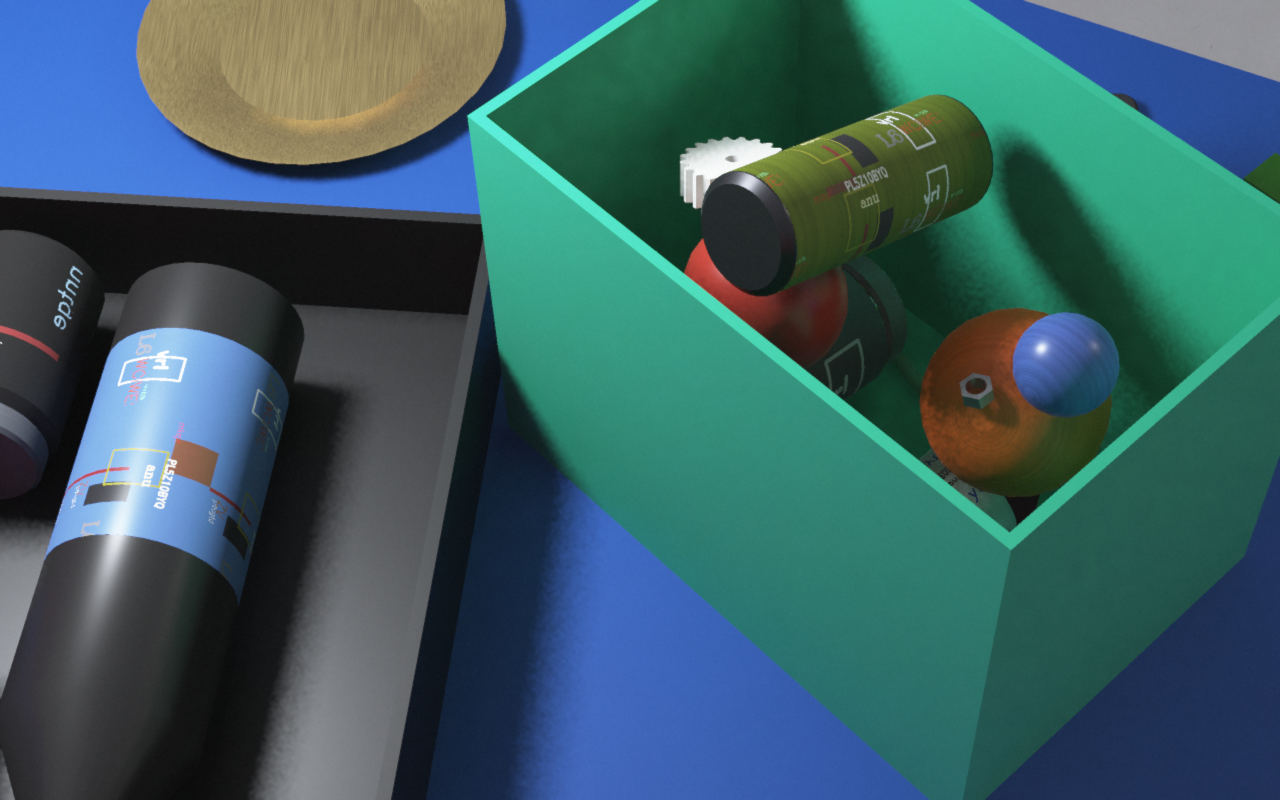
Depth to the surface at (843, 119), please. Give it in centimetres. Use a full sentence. In this image, the depth of the surface at (843, 119) is roughly 106.9 centimetres.
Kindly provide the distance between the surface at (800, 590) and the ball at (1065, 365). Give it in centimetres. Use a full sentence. The 3D distance between the surface at (800, 590) and the ball at (1065, 365) comes to 15.3 centimetres.
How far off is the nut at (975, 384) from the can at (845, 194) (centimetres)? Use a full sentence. The estimated distance from the nut at (975, 384) to the can at (845, 194) is 10.0 centimetres.
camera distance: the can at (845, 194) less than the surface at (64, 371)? yes
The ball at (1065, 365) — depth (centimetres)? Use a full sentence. Looking through the camera, the ball at (1065, 365) is about 87.5 centimetres away.
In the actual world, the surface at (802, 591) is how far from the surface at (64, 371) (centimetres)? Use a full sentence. The estimated distance from the surface at (64, 371) to the surface at (802, 591) is 37.9 centimetres.
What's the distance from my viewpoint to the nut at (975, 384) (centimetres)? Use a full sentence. The distance between the lens and the nut at (975, 384) is 92.0 centimetres.
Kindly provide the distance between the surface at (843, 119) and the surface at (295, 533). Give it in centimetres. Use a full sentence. From the surface at (843, 119) to the surface at (295, 533) it is 33.3 centimetres.
